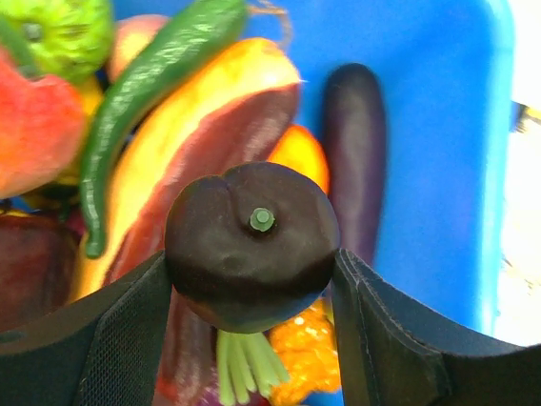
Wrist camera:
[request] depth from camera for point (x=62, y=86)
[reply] about 18 cm
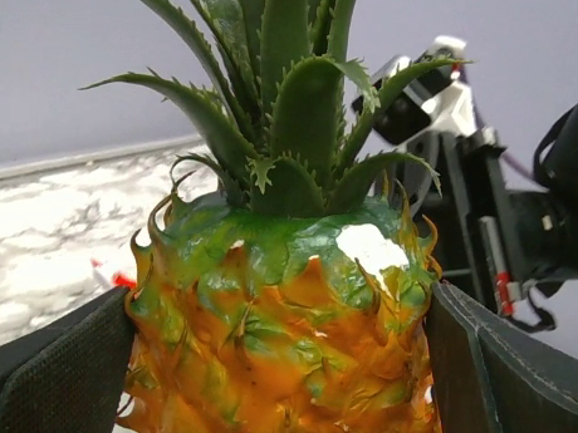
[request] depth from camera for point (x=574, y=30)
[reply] about 65 cm
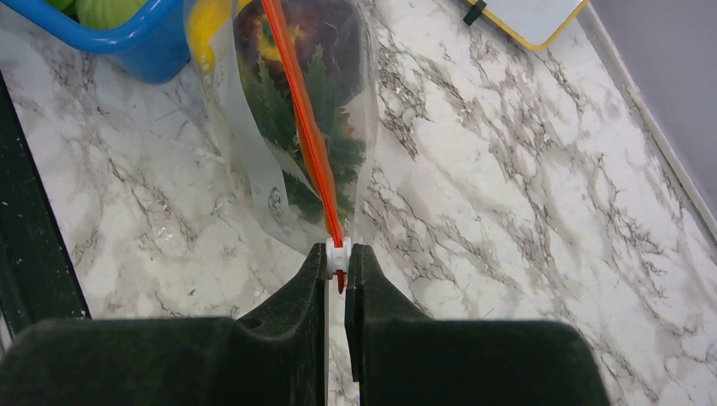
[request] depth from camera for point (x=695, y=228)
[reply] about 49 cm
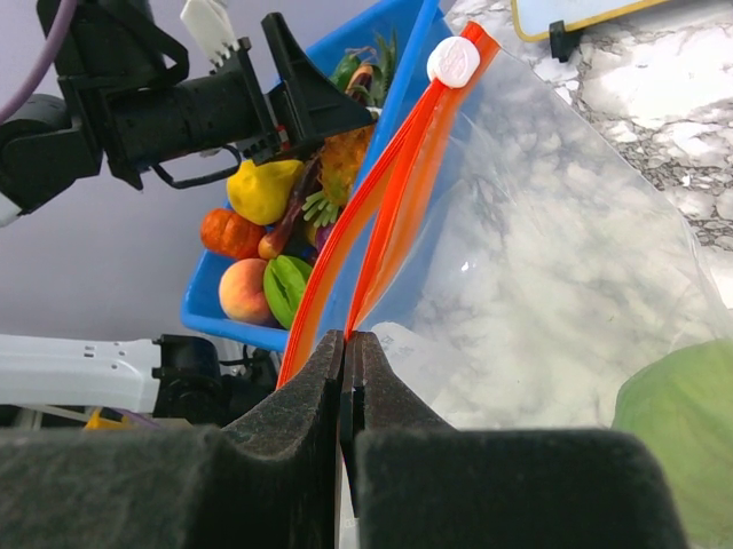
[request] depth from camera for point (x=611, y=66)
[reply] about 43 cm
